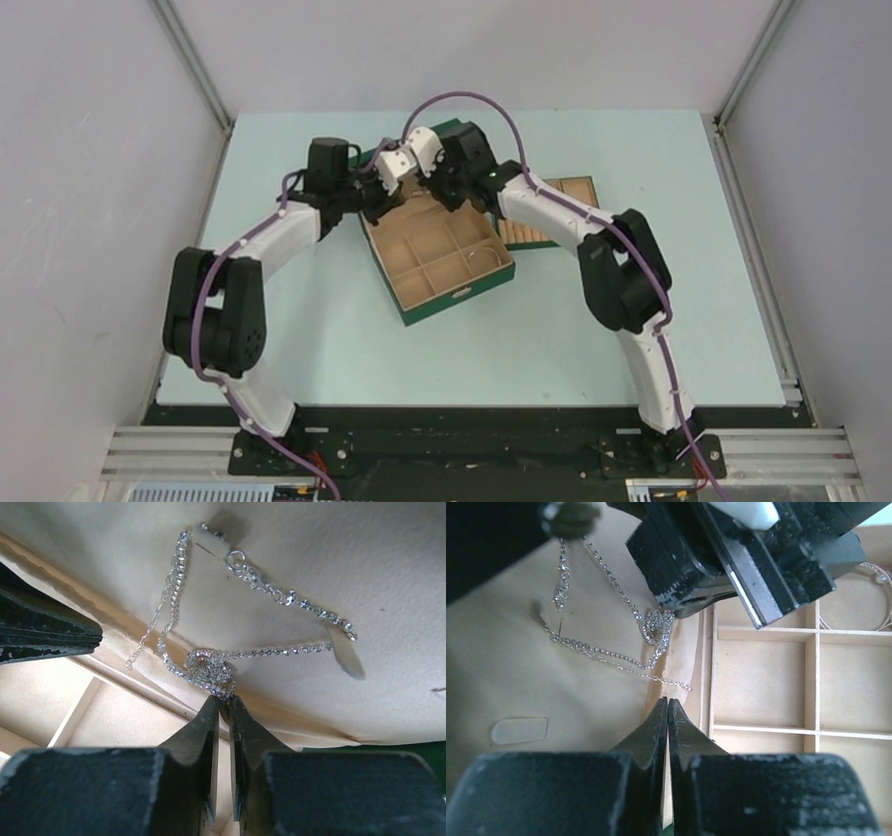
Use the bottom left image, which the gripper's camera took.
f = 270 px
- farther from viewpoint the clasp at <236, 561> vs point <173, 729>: Point <173, 729>
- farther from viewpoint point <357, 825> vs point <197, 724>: Point <197, 724>
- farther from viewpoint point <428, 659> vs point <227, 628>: Point <227, 628>
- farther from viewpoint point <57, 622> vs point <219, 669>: Point <219, 669>
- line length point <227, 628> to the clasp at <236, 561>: 0.03 meters
